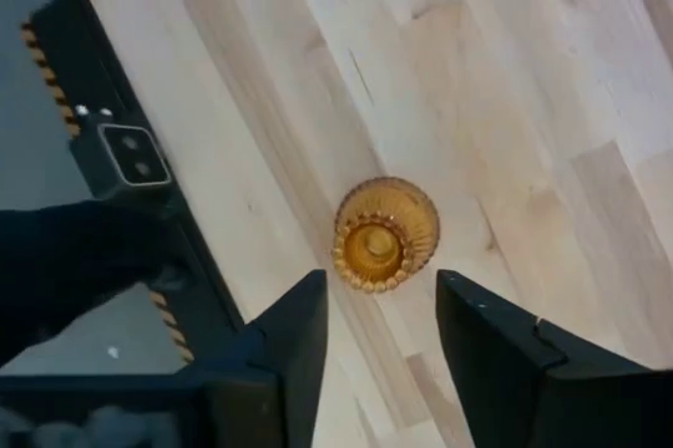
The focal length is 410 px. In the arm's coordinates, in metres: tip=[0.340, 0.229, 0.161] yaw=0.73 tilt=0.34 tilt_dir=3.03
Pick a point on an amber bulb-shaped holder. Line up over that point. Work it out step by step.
Amber bulb-shaped holder: at (388, 222)
Where the gripper would land: (416, 245)
Gap right in the picture: about -0.013 m
Gap up in the picture: about 0.010 m
Picture right, in the arm's axes = (cos(yaw), sin(yaw)) = (cos(0.73), sin(0.73)) = (0.745, 0.667)
Picture up, in the arm's axes = (-sin(yaw), cos(yaw)) = (-0.667, 0.745)
Move = gap right * picture right + gap up * picture up = -0.013 * (0.745, 0.667) + 0.010 * (-0.667, 0.745) = (-0.016, -0.001) m
New position = tip + move = (0.340, 0.229) + (-0.016, -0.001) = (0.324, 0.228) m
Distance to move = sqrt((-0.016)^2 + (-0.001)^2) = 0.016 m
Lined up already (within 0.02 m)? 0.016 < 0.02, so yes
